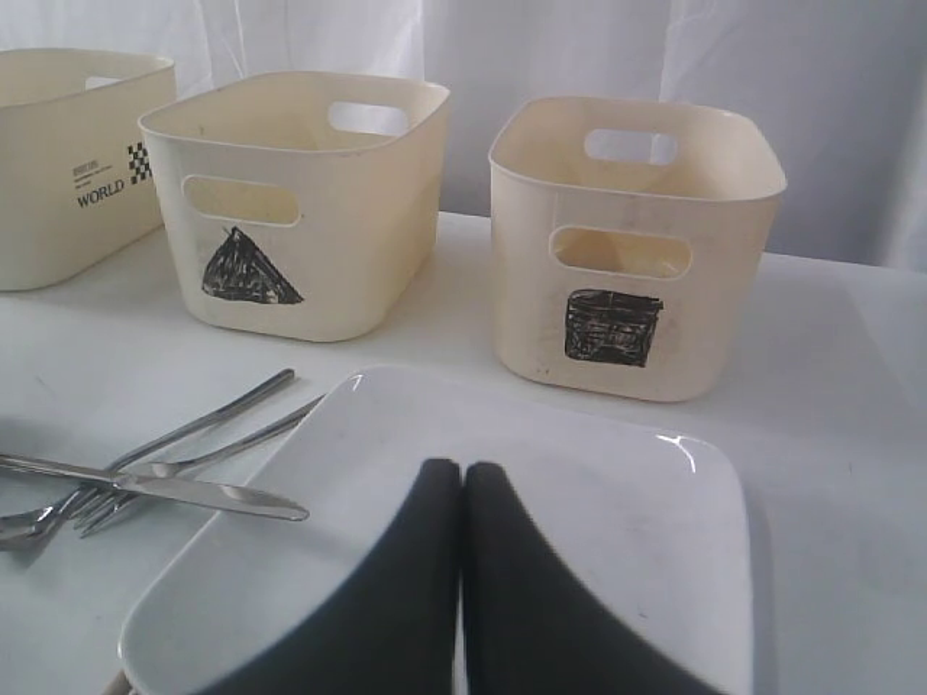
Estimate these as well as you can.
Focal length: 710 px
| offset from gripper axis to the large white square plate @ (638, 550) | Right by 3.4 in / down by 5.9 in |
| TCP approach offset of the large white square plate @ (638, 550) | 7.1 in |
